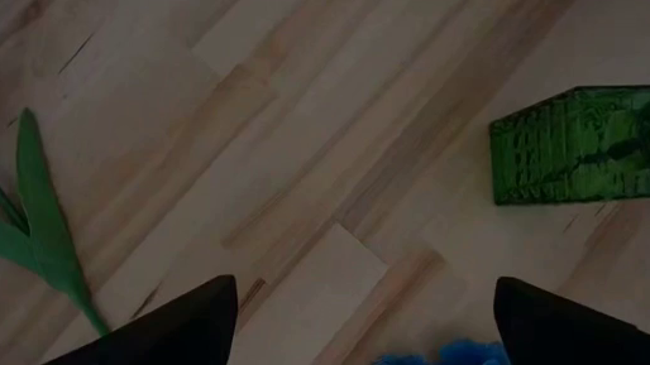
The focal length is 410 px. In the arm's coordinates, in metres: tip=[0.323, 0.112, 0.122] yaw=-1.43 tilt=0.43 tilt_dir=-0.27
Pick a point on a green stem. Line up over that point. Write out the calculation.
Green stem: pixel (15, 216)
Spot straight below the gripper: (314, 272)
Gap right in the picture ≈ -0.149 m
Gap up in the picture ≈ 0.030 m
Picture right, in the arm's axes = (cos(yaw), sin(yaw)) = (cos(-1.43), sin(-1.43)) = (0.140, -0.990)
Picture up, in the arm's axes = (-sin(yaw), cos(yaw)) = (0.990, 0.140)
Move = gap right × picture right + gap up × picture up = -0.149 × (0.140, -0.990) + 0.030 × (0.990, 0.140) = (0.009, 0.152) m
Target = tip + move = (0.323, 0.112) + (0.009, 0.152) = (0.332, 0.264) m
Distance to move = √(0.009² + 0.152²) = 0.152 m
Lined up before moving (within 0.02 m)? 0.152 ≥ 0.02, so no
